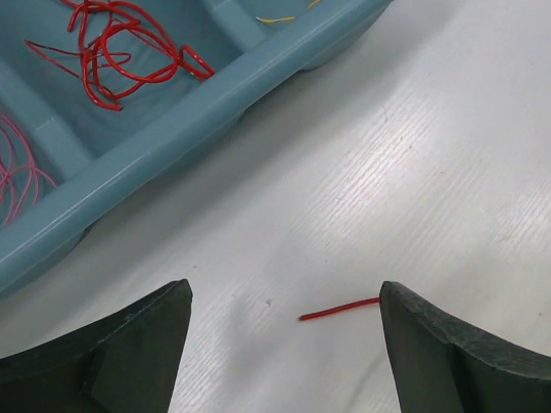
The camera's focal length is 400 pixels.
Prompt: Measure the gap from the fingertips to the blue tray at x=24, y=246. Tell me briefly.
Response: My estimate: 11.1 centimetres.

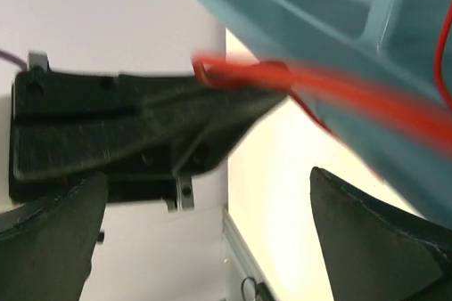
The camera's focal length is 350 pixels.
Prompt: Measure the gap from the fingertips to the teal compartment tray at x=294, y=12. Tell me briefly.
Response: My estimate: 14.2 centimetres.

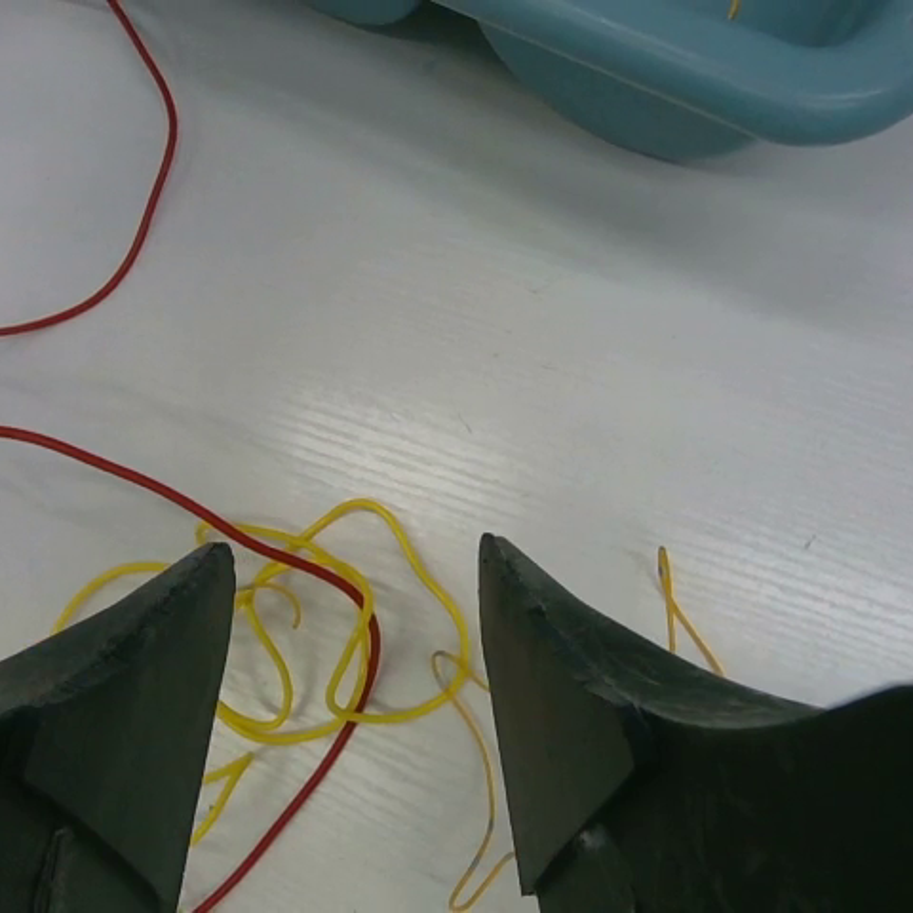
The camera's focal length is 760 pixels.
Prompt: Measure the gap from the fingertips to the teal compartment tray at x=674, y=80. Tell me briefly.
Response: My estimate: 13.1 centimetres.

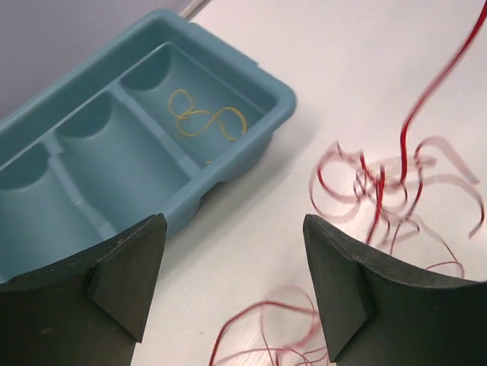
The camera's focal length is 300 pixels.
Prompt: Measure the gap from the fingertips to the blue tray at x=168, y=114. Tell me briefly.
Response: My estimate: 35.0 centimetres.

